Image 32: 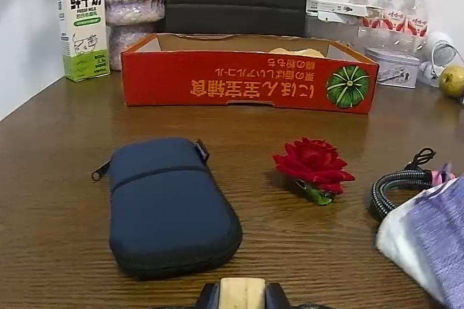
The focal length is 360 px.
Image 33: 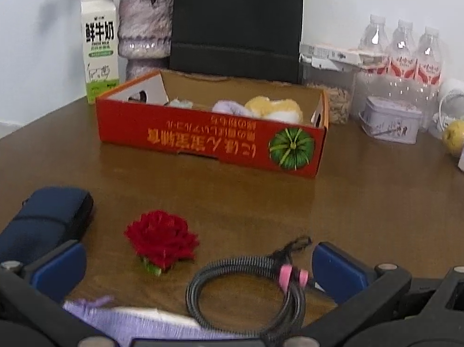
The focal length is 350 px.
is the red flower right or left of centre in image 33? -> left
